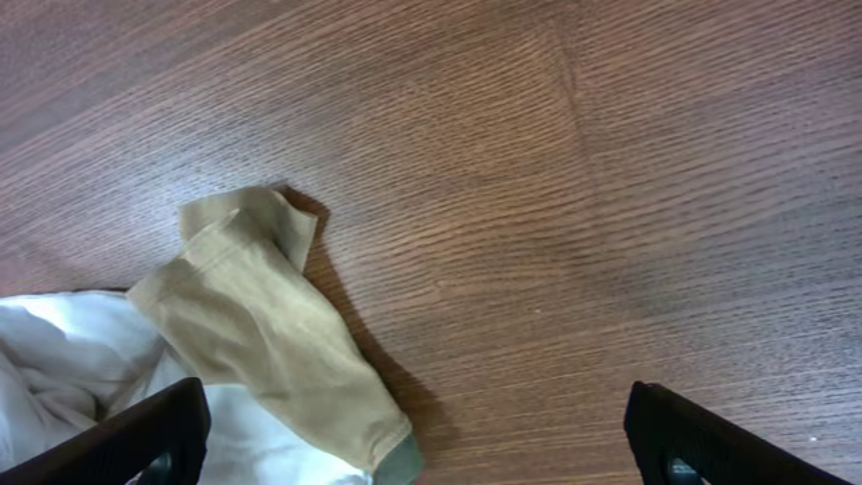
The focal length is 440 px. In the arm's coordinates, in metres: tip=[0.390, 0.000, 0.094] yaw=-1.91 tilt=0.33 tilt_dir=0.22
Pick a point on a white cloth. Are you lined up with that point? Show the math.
White cloth: at (88, 359)
Going straight down, the gripper lands at: (469, 285)
Gap right in the picture: about -0.217 m
Gap up in the picture: about -0.055 m
Picture right, in the arm's axes = (cos(yaw), sin(yaw)) = (cos(-1.91), sin(-1.91)) = (-0.333, -0.943)
Picture up, in the arm's axes = (-sin(yaw), cos(yaw)) = (0.943, -0.333)
Move = gap right * picture right + gap up * picture up = -0.217 * (-0.333, -0.943) + (-0.055) * (0.943, -0.333) = (0.020, 0.223) m
Target = tip + move = (0.390, 0.000) + (0.020, 0.223) = (0.410, 0.223) m
Length of the move = sqrt(0.020^2 + 0.223^2) = 0.224 m
Lined up (within 0.02 m)? 0.224 >= 0.02, so no
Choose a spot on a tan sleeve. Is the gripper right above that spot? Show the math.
Tan sleeve: at (240, 314)
Going straight down, the gripper lands at: (469, 285)
Gap right in the picture: about -0.109 m
Gap up in the picture: about -0.017 m
Picture right, in the arm's axes = (cos(yaw), sin(yaw)) = (cos(-1.91), sin(-1.91)) = (-0.333, -0.943)
Picture up, in the arm's axes = (-sin(yaw), cos(yaw)) = (0.943, -0.333)
Move = gap right * picture right + gap up * picture up = -0.109 * (-0.333, -0.943) + (-0.017) * (0.943, -0.333) = (0.020, 0.108) m
Target = tip + move = (0.390, 0.000) + (0.020, 0.108) = (0.410, 0.108) m
Length of the move = sqrt(0.020^2 + 0.108^2) = 0.110 m
Lined up (within 0.02 m)? 0.110 >= 0.02, so no
